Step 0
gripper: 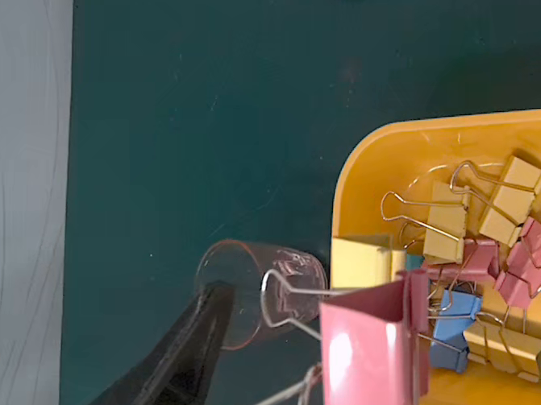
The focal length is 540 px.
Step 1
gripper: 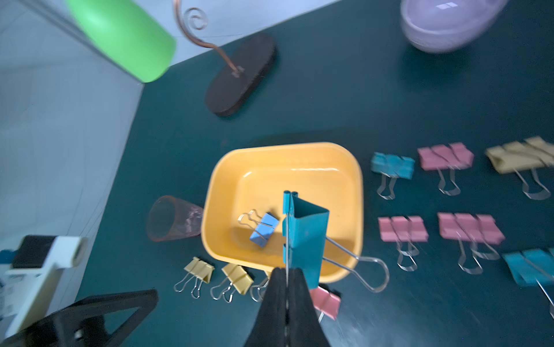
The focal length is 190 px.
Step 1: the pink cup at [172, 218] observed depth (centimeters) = 35.6
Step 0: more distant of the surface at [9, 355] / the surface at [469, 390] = surface at [9, 355]
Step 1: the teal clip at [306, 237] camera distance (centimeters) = 10.8
